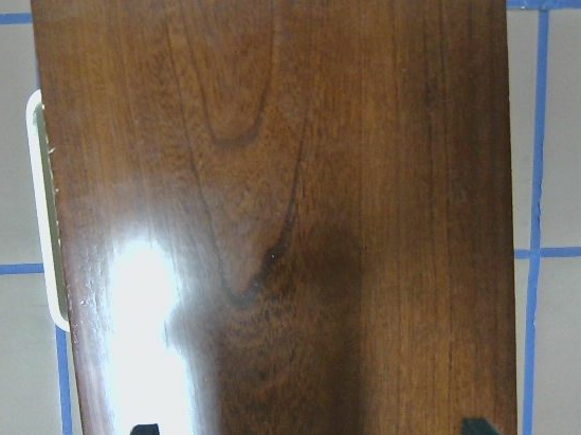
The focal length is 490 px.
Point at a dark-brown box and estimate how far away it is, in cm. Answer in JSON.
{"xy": [276, 232], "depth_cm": 28.1}
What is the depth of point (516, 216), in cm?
49.1
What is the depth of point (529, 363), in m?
0.507
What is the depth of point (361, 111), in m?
0.275
